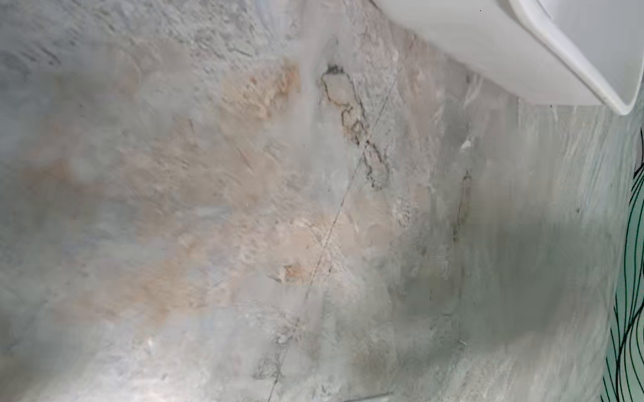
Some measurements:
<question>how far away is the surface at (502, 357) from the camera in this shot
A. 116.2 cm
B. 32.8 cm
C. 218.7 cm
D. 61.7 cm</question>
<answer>B. 32.8 cm</answer>
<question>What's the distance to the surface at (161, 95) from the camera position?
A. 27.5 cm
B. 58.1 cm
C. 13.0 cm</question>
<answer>C. 13.0 cm</answer>
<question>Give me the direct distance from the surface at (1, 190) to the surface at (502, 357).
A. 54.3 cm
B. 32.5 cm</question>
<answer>B. 32.5 cm</answer>
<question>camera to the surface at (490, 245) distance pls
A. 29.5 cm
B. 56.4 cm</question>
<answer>A. 29.5 cm</answer>
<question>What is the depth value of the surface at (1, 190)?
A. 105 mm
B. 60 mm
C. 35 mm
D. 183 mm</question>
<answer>A. 105 mm</answer>
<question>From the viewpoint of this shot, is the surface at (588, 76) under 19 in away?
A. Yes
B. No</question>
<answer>A. Yes</answer>
